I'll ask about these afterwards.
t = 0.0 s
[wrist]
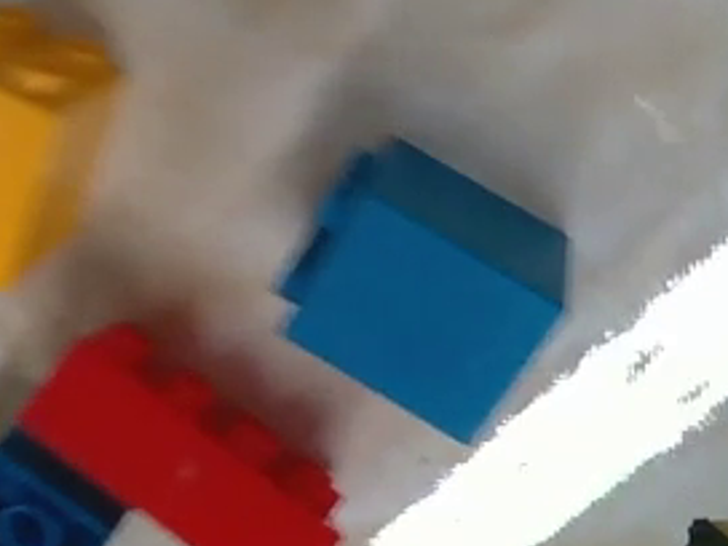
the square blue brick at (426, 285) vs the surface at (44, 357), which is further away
the surface at (44, 357)
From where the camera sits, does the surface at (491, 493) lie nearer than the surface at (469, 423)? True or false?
false
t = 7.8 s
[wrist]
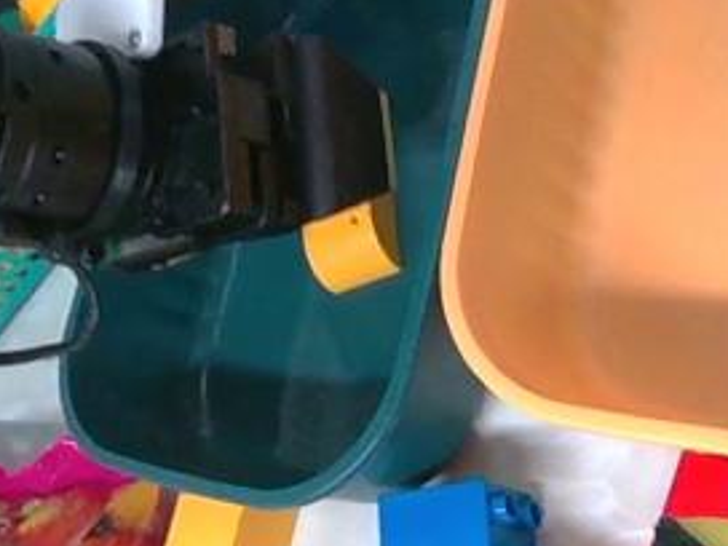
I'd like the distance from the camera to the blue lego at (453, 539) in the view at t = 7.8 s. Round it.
13 inches
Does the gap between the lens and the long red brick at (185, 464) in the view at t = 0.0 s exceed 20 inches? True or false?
false
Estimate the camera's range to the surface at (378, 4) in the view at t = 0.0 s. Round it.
7 inches
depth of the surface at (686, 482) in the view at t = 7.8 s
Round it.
11 inches
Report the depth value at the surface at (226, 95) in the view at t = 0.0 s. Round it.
8 inches
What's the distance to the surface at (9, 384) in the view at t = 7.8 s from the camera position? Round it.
21 inches
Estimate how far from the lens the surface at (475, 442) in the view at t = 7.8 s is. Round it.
14 inches
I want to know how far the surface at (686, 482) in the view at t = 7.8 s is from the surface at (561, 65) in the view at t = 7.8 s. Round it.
6 inches
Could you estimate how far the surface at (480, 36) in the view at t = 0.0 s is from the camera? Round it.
7 inches
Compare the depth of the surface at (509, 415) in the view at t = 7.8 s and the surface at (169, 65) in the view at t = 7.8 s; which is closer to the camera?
the surface at (169, 65) in the view at t = 7.8 s
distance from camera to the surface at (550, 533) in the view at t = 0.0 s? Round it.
9 inches
